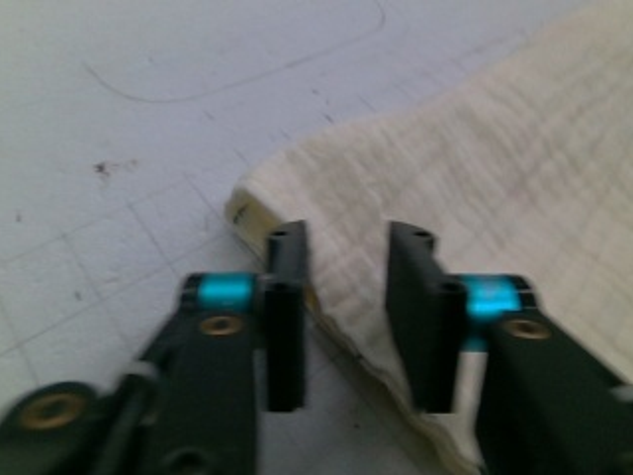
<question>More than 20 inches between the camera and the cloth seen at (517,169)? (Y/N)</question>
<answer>N</answer>
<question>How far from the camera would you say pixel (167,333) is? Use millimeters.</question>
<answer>approx. 71 millimeters</answer>
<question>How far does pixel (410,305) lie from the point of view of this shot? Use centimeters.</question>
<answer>approx. 8.6 centimeters</answer>
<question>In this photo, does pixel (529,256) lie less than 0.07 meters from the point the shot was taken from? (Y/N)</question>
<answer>N</answer>
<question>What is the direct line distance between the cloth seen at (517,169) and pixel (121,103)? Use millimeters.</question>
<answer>approx. 147 millimeters</answer>
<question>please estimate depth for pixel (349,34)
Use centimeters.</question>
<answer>approx. 20.1 centimeters</answer>
